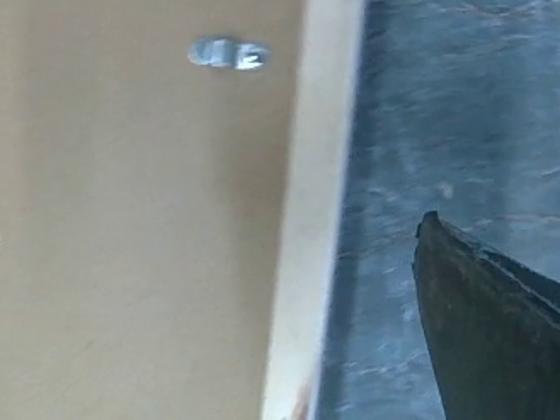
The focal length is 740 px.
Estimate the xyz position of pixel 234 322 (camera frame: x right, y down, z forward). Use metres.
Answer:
(-0.015, 0.036, 0.238)

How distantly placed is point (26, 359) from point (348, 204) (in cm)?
12.4

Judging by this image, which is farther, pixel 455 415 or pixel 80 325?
pixel 80 325

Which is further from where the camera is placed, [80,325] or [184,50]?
[80,325]

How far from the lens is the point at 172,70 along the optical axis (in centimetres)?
22.2

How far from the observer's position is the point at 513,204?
8.68 inches

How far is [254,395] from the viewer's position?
241 millimetres

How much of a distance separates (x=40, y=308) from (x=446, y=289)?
0.16 m

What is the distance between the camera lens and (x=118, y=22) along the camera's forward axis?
0.22 m

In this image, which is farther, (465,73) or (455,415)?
(465,73)

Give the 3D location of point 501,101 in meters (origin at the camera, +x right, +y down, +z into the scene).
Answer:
(0.063, -0.032, 0.217)

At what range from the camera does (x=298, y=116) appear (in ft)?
0.71

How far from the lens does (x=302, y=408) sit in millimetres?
238

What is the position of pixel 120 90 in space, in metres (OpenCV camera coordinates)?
(-0.051, -0.038, 0.228)

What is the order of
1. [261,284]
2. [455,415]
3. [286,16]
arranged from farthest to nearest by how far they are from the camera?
[261,284]
[286,16]
[455,415]

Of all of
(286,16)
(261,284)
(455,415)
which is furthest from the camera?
(261,284)

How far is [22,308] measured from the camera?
250 mm

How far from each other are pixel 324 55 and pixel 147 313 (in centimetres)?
10.2

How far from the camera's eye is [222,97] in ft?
0.73

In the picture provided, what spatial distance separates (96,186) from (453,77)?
0.12 meters

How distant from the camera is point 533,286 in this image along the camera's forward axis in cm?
11.0

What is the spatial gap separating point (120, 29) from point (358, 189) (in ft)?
0.29

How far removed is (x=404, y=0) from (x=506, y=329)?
0.13 m
